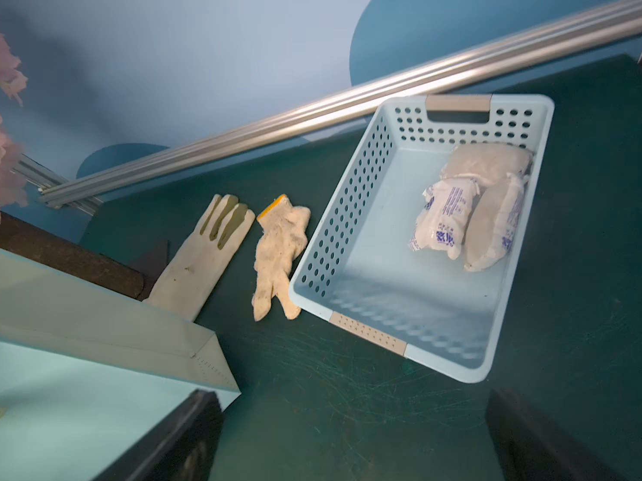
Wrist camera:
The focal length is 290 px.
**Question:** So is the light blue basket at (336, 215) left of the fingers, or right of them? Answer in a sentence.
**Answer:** Measured against the claw, the light blue basket at (336, 215) lies left.

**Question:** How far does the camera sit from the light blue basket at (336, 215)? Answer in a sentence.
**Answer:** The light blue basket at (336, 215) sits 0.382 m from the camera.

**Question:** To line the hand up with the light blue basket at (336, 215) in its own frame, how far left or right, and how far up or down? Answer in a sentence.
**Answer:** The in-plane displacement from the gripper axis to the light blue basket at (336, 215) amounts to 0.017 m left and 0.052 m down.

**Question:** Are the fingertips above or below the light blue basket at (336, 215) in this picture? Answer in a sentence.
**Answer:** The fingertips appear below the light blue basket at (336, 215) in the picture.

